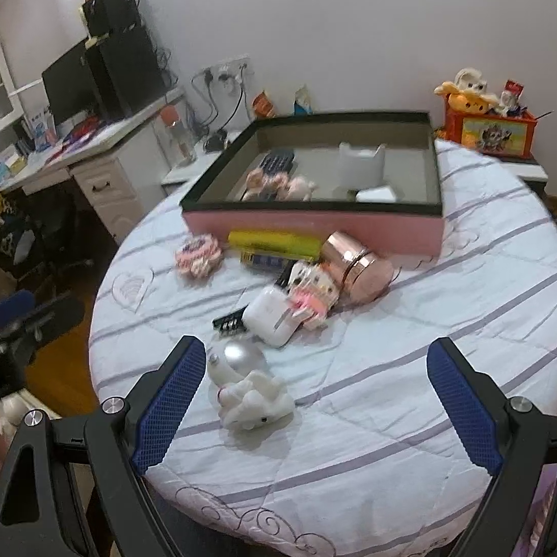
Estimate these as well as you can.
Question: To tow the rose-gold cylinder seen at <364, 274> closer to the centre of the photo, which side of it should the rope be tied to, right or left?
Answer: Left.

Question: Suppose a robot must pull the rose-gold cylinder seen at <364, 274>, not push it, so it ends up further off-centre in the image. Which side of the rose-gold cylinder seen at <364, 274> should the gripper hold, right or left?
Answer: Right.

